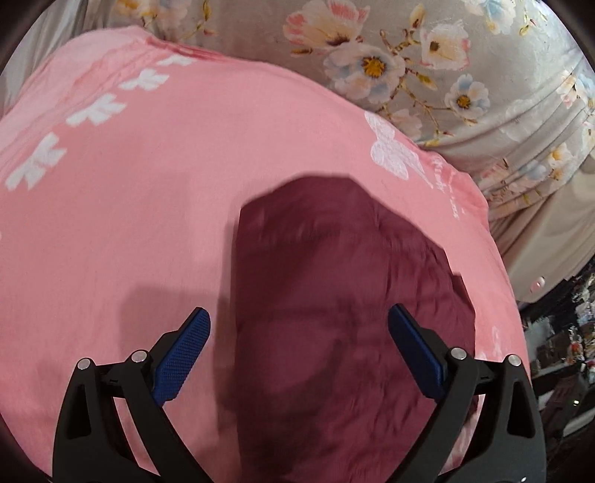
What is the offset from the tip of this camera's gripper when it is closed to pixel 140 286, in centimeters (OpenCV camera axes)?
(-12.5, 0.1, 1.8)

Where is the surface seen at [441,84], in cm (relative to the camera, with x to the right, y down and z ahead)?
(41.0, -44.7, 43.6)

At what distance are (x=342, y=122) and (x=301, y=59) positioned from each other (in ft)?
0.76

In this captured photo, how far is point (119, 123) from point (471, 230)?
0.82 meters

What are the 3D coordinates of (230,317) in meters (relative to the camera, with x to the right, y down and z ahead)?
(-0.053, 0.060, 0.169)

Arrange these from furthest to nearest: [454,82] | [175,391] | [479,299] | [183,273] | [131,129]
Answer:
[454,82]
[479,299]
[131,129]
[183,273]
[175,391]

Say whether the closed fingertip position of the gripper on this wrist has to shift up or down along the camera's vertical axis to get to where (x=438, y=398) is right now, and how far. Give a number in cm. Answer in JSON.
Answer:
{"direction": "down", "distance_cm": 2.0}

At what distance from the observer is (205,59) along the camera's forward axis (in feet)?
1.38

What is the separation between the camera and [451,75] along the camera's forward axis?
401 mm

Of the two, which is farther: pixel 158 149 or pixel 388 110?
pixel 388 110

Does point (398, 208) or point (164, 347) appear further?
point (398, 208)

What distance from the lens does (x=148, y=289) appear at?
15.1 centimetres

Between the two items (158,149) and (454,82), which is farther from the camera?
(454,82)

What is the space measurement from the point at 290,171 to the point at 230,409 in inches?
11.37

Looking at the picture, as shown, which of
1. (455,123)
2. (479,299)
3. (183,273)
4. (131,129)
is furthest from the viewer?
(455,123)

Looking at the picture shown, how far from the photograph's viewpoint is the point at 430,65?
1.312 feet

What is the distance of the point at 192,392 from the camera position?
0.12m

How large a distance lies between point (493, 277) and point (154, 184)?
0.72m

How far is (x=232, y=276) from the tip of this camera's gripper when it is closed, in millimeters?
81

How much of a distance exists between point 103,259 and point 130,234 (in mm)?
35

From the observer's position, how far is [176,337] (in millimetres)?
80

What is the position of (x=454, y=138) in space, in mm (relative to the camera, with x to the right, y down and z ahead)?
(515, -339, 562)

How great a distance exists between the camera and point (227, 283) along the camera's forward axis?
7.23 inches

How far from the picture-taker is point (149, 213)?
0.19 metres

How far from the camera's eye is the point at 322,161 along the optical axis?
0.35 m

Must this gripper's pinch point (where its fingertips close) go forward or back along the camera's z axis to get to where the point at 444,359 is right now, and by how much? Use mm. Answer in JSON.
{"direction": "back", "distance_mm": 67}

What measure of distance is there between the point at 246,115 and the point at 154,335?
362mm
